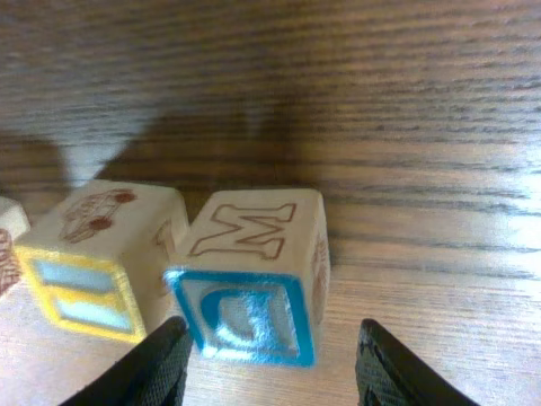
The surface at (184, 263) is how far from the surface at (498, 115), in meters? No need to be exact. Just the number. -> 0.07
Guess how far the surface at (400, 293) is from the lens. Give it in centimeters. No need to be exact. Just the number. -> 10
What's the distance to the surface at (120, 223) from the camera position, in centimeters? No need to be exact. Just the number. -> 9
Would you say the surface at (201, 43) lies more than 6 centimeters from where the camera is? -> Yes.
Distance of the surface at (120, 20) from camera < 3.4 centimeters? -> No.
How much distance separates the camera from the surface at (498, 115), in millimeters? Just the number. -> 72
